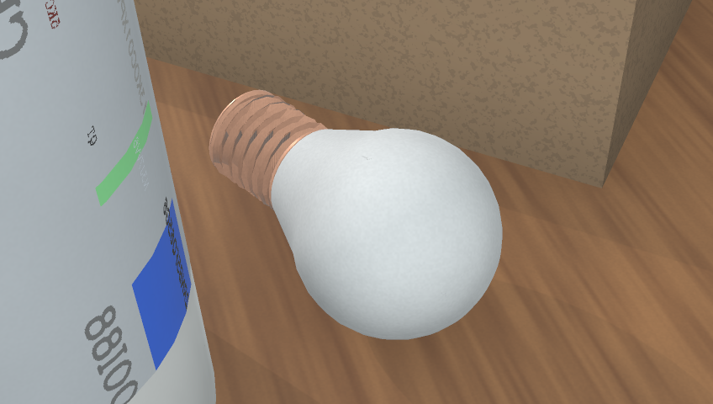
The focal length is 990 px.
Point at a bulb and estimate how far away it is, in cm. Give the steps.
Pixel: (367, 215)
Edge pixels: (325, 311), (372, 130)
Size in pixels = sqrt((372 - 325)^2 + (311 - 130)^2) = 187 px
Actual size: about 4.3 cm
Depth = focal length * actual size / size in pixels = 990 * 4.3 / 187 = 22.8 cm
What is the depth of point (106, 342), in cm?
17.1
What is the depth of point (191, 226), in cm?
27.5
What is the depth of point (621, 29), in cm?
24.5
